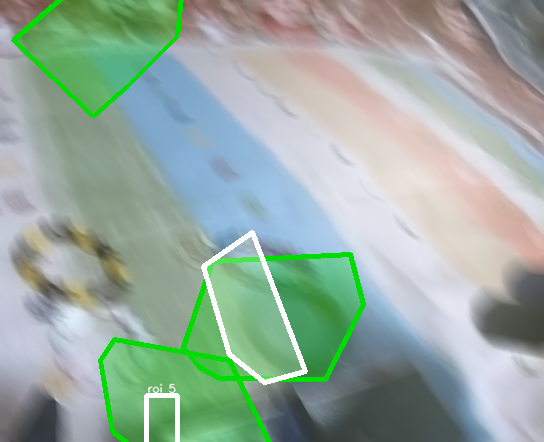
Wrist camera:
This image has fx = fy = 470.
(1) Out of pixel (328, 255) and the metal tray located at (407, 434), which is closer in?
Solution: The metal tray located at (407, 434).
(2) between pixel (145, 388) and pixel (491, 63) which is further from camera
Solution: Pixel (491, 63).
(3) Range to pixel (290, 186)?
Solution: 447 mm.
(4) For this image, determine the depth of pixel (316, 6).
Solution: 991 mm.
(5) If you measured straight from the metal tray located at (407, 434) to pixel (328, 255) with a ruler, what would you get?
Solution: 183 mm.
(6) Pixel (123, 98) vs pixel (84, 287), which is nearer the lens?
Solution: Pixel (84, 287).
